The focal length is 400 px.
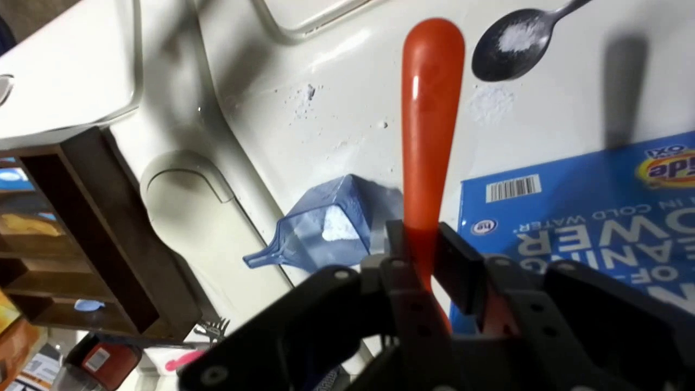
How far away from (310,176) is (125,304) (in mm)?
324

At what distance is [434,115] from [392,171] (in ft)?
0.818

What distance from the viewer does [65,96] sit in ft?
1.559

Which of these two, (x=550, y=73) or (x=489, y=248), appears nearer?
(x=489, y=248)

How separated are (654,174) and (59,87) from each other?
599 millimetres

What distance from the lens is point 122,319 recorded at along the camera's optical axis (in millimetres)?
561

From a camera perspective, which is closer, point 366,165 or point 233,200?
point 366,165

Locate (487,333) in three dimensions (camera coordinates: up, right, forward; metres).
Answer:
(-0.037, 0.037, 0.108)

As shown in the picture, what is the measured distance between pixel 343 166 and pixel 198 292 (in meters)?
0.338

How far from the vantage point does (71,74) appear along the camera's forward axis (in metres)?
0.465

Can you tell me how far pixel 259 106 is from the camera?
0.374 m

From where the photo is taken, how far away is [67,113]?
47.8 centimetres

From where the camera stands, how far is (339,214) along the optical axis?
348 millimetres

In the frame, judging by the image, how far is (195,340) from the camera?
2.122 feet

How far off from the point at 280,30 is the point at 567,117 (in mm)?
245

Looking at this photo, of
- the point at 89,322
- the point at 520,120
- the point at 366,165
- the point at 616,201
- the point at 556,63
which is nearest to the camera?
the point at 616,201

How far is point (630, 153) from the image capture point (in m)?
0.286

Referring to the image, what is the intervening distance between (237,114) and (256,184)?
3.15 inches

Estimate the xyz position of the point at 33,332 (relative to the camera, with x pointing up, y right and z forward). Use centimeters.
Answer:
(-23.9, -56.8, 71.5)

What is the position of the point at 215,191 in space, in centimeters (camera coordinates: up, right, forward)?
(0.7, -14.7, 43.5)

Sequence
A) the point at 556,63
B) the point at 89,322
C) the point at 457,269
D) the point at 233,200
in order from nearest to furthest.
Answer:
the point at 457,269 → the point at 556,63 → the point at 233,200 → the point at 89,322

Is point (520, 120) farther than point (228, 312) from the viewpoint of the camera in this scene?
No

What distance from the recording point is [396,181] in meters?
0.376
